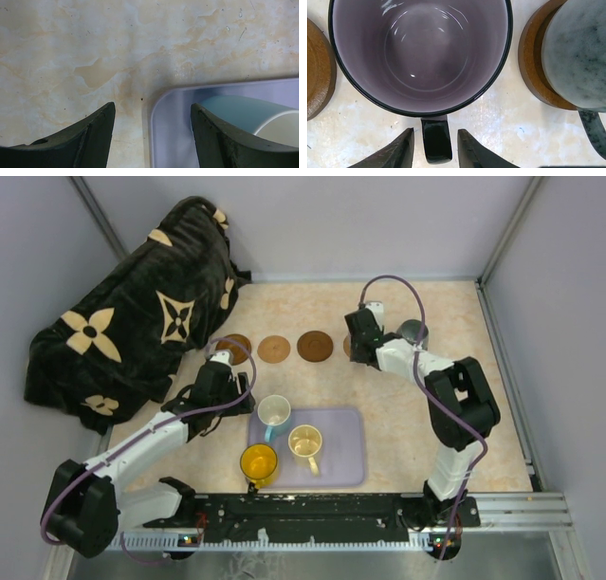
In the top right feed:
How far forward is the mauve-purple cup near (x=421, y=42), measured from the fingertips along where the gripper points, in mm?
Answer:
The mauve-purple cup near (x=421, y=42): 77mm.
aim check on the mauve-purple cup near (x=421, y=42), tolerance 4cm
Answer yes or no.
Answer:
Yes
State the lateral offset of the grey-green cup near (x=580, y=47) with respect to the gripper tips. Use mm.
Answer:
88mm right, more or less.
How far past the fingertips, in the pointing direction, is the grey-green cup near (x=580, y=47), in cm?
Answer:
About 2.3cm.
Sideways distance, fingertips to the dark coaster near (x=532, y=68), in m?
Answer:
Close to 0.087m right.
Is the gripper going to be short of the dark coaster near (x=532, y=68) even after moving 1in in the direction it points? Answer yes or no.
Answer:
Yes
